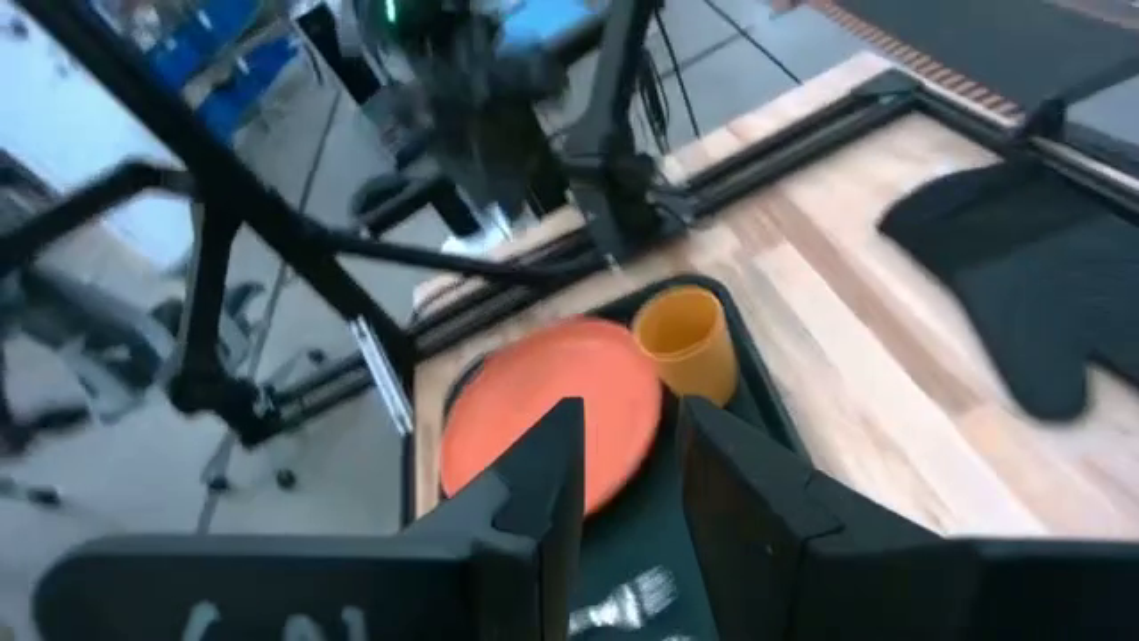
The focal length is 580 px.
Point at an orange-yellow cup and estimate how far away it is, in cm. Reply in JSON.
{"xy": [678, 321], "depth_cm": 54.2}
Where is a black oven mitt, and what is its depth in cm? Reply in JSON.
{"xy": [1025, 243], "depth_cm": 51.2}
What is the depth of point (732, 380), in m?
0.535
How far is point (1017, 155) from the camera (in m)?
0.571
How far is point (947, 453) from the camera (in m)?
0.444
